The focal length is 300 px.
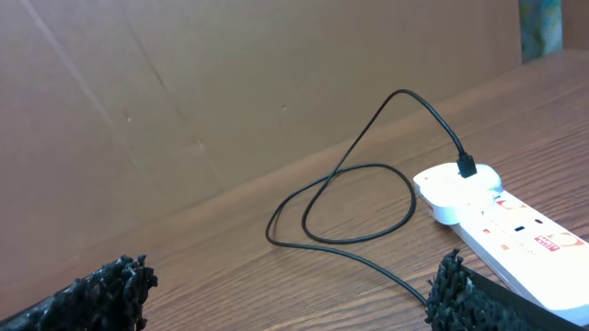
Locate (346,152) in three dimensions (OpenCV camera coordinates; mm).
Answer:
(106, -23, 578)

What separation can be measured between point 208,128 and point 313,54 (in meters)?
0.254

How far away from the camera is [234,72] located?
1.869 ft

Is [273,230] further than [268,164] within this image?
No

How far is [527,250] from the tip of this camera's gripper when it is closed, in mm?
238

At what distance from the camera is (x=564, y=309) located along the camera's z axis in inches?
7.76

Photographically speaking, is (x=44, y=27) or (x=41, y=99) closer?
(x=44, y=27)

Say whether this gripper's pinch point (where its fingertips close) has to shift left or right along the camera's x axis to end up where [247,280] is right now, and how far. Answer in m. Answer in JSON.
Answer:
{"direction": "left", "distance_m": 0.057}

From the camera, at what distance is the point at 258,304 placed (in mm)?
338

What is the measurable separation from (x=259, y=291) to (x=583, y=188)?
358 millimetres

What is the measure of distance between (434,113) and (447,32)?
14.16 inches

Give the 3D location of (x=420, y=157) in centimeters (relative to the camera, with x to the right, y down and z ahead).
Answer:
(19.7, -1.0, 45.7)

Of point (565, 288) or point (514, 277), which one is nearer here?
point (565, 288)

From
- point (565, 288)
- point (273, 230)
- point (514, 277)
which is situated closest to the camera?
point (565, 288)

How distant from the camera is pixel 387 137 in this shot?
55.9 centimetres

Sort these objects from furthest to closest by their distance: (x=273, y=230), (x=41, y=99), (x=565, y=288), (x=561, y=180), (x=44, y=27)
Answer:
1. (x=41, y=99)
2. (x=44, y=27)
3. (x=273, y=230)
4. (x=561, y=180)
5. (x=565, y=288)

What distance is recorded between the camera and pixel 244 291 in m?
0.365

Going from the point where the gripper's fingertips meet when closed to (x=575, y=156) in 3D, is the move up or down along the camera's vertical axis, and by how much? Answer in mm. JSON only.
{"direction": "up", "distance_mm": 43}

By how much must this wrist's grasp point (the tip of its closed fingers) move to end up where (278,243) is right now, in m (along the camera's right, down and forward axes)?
(-0.017, 0.069, 0.297)

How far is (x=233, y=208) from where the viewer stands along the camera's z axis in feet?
1.872

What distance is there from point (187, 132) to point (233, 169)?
121 millimetres

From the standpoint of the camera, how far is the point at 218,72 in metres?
0.568

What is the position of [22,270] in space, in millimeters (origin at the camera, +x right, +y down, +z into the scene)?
(-647, 257, 711)

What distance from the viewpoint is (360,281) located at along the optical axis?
308 mm

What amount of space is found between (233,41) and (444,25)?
0.396m

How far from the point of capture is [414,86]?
59.9 cm

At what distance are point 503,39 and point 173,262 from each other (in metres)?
0.733
